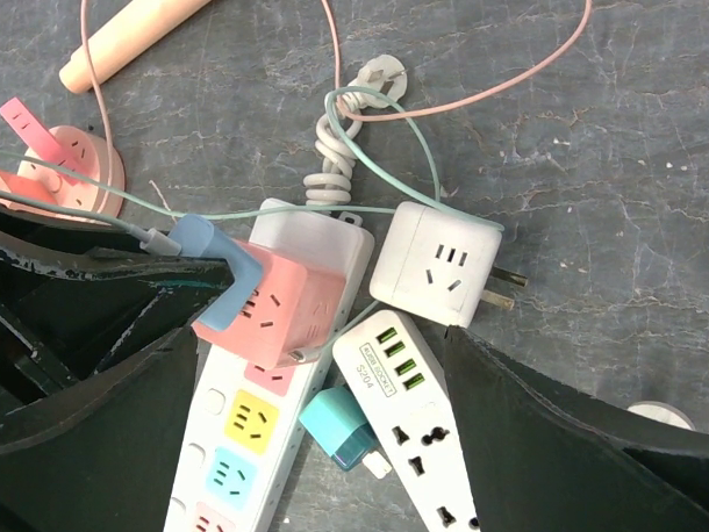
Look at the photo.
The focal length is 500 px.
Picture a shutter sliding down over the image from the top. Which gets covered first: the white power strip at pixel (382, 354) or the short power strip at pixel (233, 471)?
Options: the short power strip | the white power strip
the white power strip
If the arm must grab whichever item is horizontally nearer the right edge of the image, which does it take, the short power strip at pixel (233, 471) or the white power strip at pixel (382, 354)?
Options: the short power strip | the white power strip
the white power strip
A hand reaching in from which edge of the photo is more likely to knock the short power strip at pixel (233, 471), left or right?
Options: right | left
left
